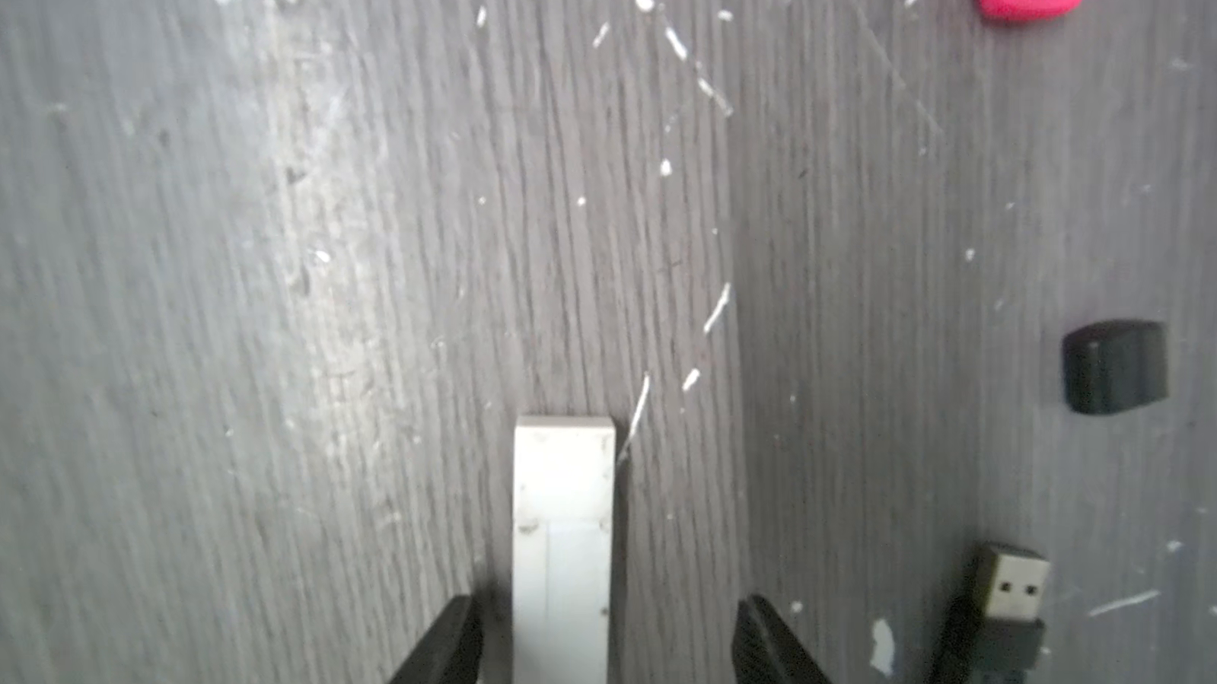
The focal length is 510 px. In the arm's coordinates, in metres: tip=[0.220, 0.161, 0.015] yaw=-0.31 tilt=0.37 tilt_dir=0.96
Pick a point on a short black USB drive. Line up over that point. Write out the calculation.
Short black USB drive: at (989, 647)
Spot straight below the gripper: (618, 604)
Error right in the image ≈ 0.074 m
Error up in the image ≈ -0.010 m
Image right, in the arm's axes = (cos(yaw), sin(yaw)) = (cos(-0.31), sin(-0.31)) = (0.952, -0.305)
Image up, in the arm's axes = (-sin(yaw), cos(yaw)) = (0.305, 0.952)
Move = error right × image right + error up × image up = 0.074 × (0.952, -0.305) + (-0.010) × (0.305, 0.952) = (0.067, -0.032) m
Goal = tip + move = (0.220, 0.161) + (0.067, -0.032) = (0.287, 0.129) m
Distance to move = √(0.067² + (-0.032)²) = 0.074 m
Lined up already (within 0.02 m)? 0.074 ≥ 0.02, so no
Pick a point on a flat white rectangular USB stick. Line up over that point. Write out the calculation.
Flat white rectangular USB stick: at (563, 499)
Spot straight below the gripper: (618, 604)
Error right in the image ≈ -0.010 m
Error up in the image ≈ 0.023 m
Image right, in the arm's axes = (cos(yaw), sin(yaw)) = (cos(-0.31), sin(-0.31)) = (0.952, -0.305)
Image up, in the arm's axes = (-sin(yaw), cos(yaw)) = (0.305, 0.952)
Move = error right × image right + error up × image up = -0.010 × (0.952, -0.305) + 0.023 × (0.305, 0.952) = (-0.003, 0.025) m
Goal = tip + move = (0.220, 0.161) + (-0.003, 0.025) = (0.217, 0.186) m
Distance to move = √((-0.003)² + 0.025²) = 0.025 m
Lined up already (within 0.02 m)? 0.025 ≥ 0.02, so no
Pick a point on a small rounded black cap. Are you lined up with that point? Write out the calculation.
Small rounded black cap: at (1114, 365)
Spot straight below the gripper: (618, 604)
Error right in the image ≈ 0.093 m
Error up in the image ≈ 0.043 m
Image right, in the arm's axes = (cos(yaw), sin(yaw)) = (cos(-0.31), sin(-0.31)) = (0.952, -0.305)
Image up, in the arm's axes = (-sin(yaw), cos(yaw)) = (0.305, 0.952)
Move = error right × image right + error up × image up = 0.093 × (0.952, -0.305) + 0.043 × (0.305, 0.952) = (0.102, 0.013) m
Goal = tip + move = (0.220, 0.161) + (0.102, 0.013) = (0.322, 0.174) m
Distance to move = √(0.102² + 0.013²) = 0.103 m
Lined up (within 0.02 m)? 0.103 ≥ 0.02, so no
